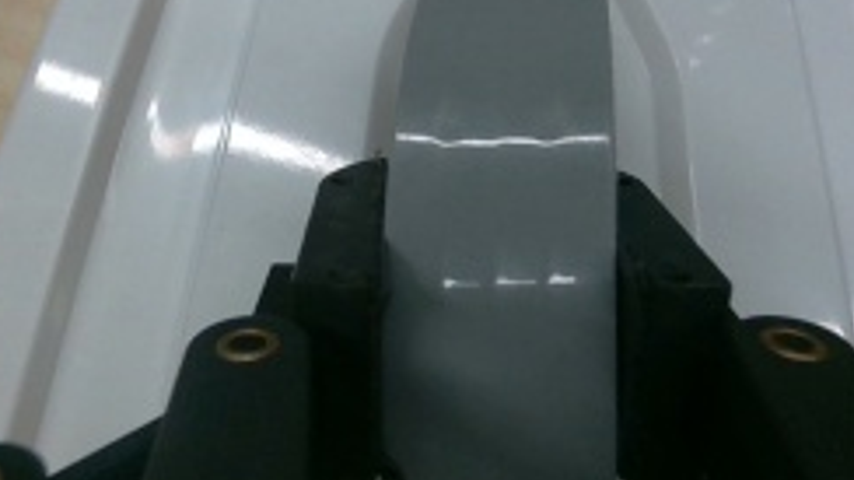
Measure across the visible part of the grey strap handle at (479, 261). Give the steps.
True size ≈ 2.3 cm
Edge pixels: (383, 261), (614, 261)
Size in the image = 614 - 383 = 231 px
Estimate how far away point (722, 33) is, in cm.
15.8
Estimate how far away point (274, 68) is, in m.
0.156
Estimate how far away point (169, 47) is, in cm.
15.8
